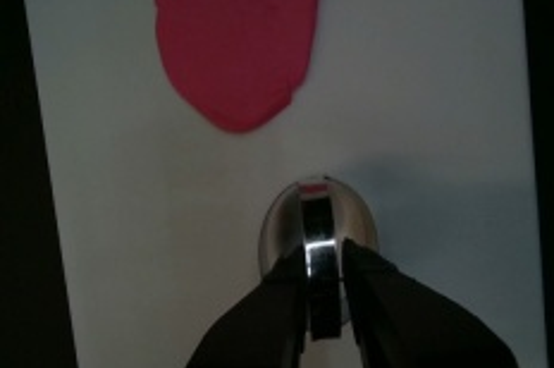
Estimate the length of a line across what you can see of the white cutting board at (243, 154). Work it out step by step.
Physical size ~ 28.1 cm
Edges: (53, 177), (529, 121)
Size in pixels = sqrt((529 - 53)**2 + (177 - 121)**2) = 479 px
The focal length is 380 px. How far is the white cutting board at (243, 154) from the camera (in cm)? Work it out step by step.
Distance = focal length * physical size / size in pixels = 380 * 28.1 / 479 = 22.3 cm
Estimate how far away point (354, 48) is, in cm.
20.9
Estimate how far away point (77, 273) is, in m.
0.231
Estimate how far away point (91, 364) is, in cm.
23.2
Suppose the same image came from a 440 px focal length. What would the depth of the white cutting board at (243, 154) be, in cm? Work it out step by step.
Distance = focal length * physical size / size in pixels = 440 * 28.1 / 479 = 25.8 cm
